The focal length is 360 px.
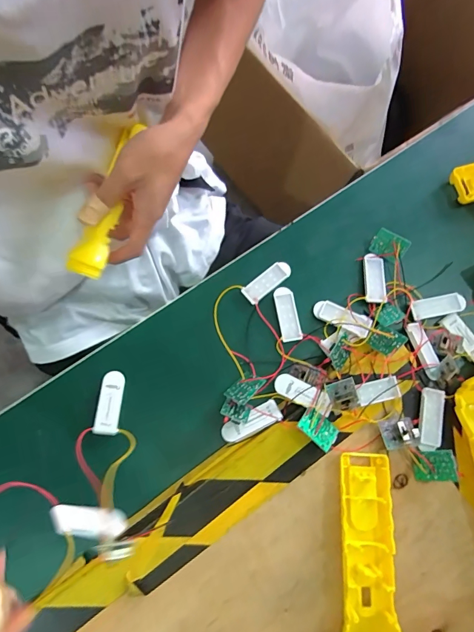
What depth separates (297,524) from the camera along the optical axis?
0.322 m

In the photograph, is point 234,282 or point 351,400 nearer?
point 351,400

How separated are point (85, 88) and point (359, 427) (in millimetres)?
373

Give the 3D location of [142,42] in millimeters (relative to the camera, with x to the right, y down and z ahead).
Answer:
(-71, -207, 276)

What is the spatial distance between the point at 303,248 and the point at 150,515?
1.002 feet

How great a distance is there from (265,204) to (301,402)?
2.028 ft

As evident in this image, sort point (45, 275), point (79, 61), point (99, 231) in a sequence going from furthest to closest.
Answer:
point (45, 275) > point (99, 231) > point (79, 61)

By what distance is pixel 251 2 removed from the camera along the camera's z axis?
381 mm

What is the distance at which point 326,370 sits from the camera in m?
0.356

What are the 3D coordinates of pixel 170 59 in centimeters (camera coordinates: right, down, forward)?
(-5.7, -22.0, 31.2)

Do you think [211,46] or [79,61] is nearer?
[79,61]

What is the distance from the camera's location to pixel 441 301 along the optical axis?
1.261 ft

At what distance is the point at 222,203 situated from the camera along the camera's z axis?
0.543m

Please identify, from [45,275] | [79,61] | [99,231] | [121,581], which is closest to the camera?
[79,61]

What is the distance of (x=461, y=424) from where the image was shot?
1.107 feet

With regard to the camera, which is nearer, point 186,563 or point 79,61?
point 79,61

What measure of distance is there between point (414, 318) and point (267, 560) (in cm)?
26.8

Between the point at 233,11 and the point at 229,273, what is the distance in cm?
26.5

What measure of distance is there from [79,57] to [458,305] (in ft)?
1.318

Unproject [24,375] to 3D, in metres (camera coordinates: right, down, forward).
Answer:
(-0.665, 0.187, 1.142)

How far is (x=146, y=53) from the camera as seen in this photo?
0.287 meters

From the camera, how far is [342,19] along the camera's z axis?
86.0 centimetres

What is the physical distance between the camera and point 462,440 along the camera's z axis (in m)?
0.339
